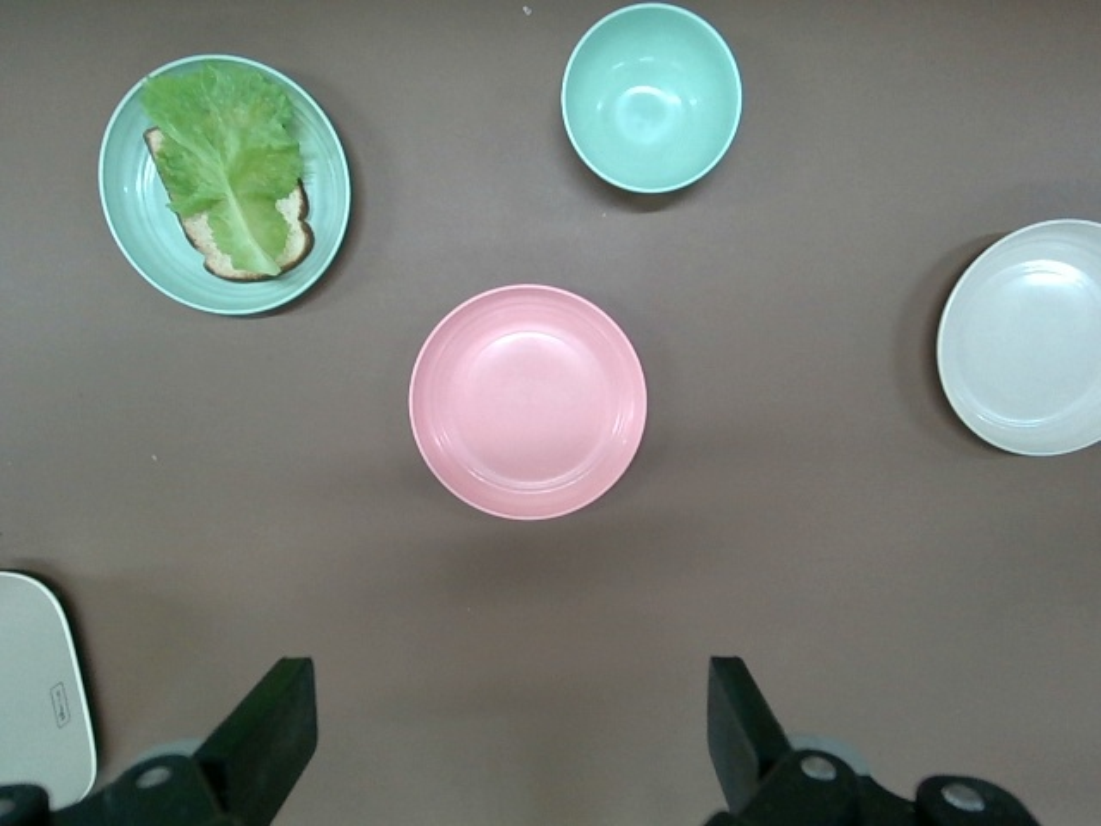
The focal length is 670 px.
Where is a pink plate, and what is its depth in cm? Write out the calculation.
Location: (528, 386)
Edge pixels: (410, 402), (645, 402)
Size in pixels = 645 − 410 = 235 px
Real size ≈ 19.7 cm
Depth = focal length × real size ÷ size in pixels = 670 × 19.7 ÷ 235 = 56.2 cm
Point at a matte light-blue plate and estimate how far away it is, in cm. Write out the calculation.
Location: (651, 85)
Edge pixels: (561, 98), (742, 98)
Size in pixels = 742 − 561 = 181 px
Real size ≈ 13.6 cm
Depth = focal length × real size ÷ size in pixels = 670 × 13.6 ÷ 181 = 50.3 cm
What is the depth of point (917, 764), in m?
0.632
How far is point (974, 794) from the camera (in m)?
0.094
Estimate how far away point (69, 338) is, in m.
0.569
